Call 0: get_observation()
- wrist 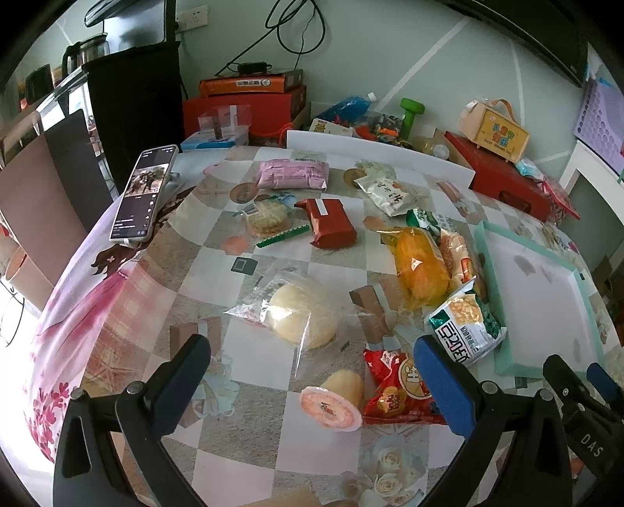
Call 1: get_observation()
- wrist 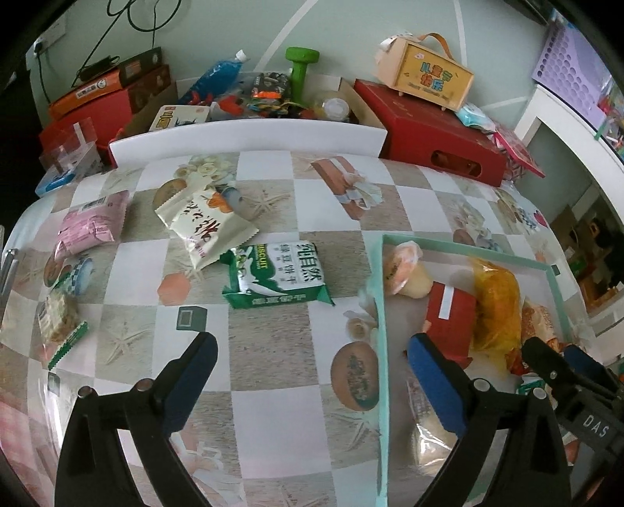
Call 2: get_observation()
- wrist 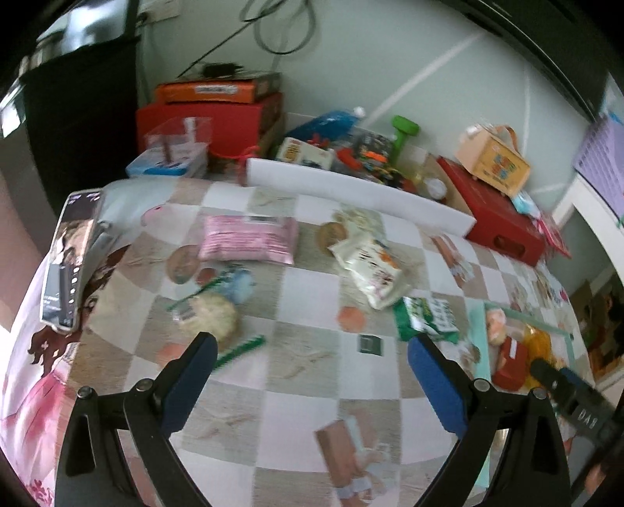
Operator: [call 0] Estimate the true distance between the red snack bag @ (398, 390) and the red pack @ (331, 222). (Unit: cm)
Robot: 18.4
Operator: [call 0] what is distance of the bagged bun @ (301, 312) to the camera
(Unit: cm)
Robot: 16.4
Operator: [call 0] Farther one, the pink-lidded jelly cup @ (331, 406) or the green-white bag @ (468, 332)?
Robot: green-white bag
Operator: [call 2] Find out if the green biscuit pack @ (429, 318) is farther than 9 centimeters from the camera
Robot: yes
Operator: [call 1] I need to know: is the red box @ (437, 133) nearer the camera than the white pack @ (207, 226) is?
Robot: no
